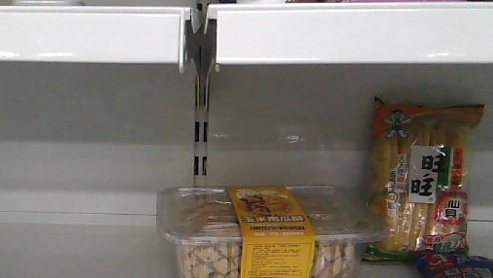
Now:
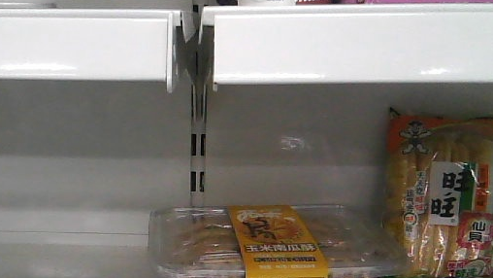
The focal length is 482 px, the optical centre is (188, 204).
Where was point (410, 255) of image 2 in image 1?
[391, 230]
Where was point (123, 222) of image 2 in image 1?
[132, 203]
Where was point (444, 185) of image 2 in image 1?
[423, 166]
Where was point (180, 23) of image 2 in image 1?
[189, 18]
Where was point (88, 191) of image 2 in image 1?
[100, 174]
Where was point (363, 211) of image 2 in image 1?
[351, 193]
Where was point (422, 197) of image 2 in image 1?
[403, 178]
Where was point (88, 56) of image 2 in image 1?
[116, 44]
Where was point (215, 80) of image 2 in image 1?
[218, 61]
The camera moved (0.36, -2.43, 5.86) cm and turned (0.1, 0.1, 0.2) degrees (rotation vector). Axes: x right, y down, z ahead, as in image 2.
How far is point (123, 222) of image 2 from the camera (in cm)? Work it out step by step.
Same point in image 1: (132, 203)
Lens distortion: small
With the camera's turn undone = (132, 203) rotated by (-0.1, -0.1, -0.2) degrees = (131, 204)
Disparity in y = 204 - 222 = -18 px
Pixels from centre = 204 - 204 = 0 px
Depth = (focal length × move down - pixels from centre × move ahead) / disparity = (482 × (-2.43) - 0 × 5.86) / (-18) = (-1171.26 - 0) / (-18) = -1171.26 / (-18) = 65.1 cm
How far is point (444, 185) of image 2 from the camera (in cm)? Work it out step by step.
Same point in image 1: (423, 166)
Lens distortion: small
With the camera's turn undone = (423, 166) rotated by (-0.1, -0.1, -0.2) degrees = (422, 166)
Disparity in x = 422 - 444 = -22 px
Pixels from centre = 422 - 188 = 234 px
Depth = (focal length × move right - pixels from centre × move ahead) / disparity = (482 × 0.36 - 234 × 5.86) / (-22) = (173.52 - 1371.24) / (-22) = -1197.72 / (-22) = 54.4 cm
